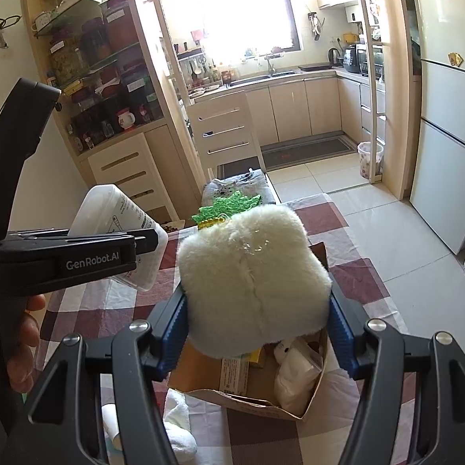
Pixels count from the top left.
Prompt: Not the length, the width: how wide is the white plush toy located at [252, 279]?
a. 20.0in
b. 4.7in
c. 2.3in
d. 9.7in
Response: c

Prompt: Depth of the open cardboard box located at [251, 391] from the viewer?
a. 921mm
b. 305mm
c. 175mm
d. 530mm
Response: b

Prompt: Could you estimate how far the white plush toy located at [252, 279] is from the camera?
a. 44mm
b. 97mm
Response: b

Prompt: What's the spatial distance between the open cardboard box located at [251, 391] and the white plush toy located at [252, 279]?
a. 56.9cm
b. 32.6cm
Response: b

